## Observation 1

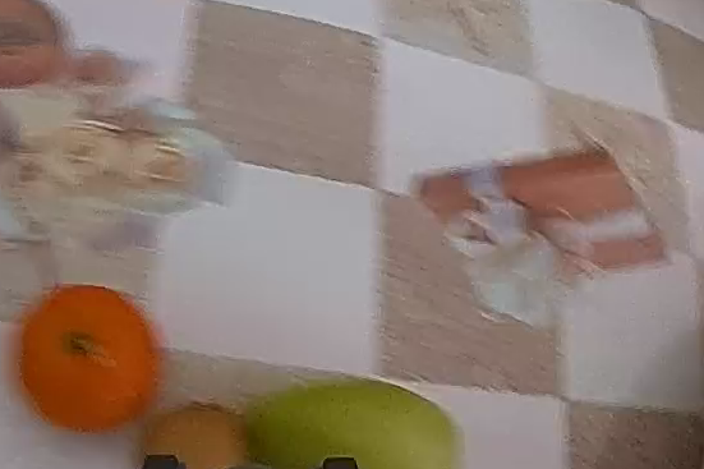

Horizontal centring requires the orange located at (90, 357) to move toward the right.
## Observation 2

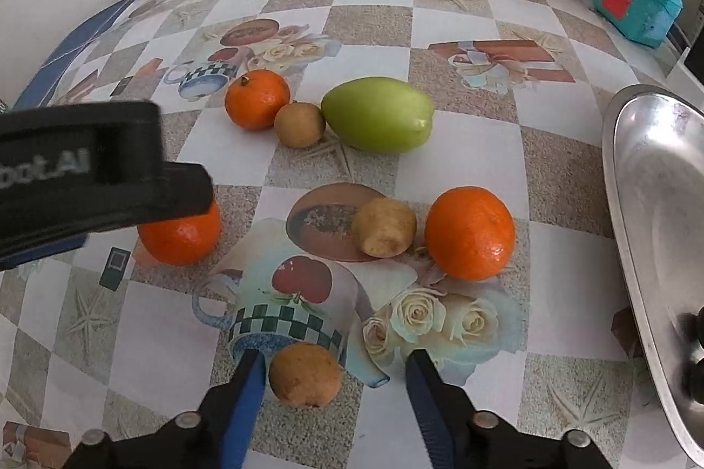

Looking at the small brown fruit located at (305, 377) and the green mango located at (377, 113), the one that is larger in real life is the green mango.
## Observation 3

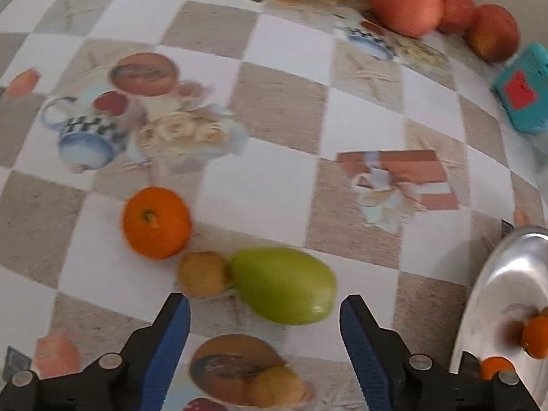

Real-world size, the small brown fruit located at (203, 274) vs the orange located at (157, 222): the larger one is the orange.
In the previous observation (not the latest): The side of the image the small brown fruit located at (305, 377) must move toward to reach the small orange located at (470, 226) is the right.
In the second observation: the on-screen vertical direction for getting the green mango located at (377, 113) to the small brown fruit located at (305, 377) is down
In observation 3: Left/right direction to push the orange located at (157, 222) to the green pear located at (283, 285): right.
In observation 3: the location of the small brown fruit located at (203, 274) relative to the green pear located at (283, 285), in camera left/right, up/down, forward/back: 37 millimetres to the left, 3 millimetres up and 6 millimetres forward
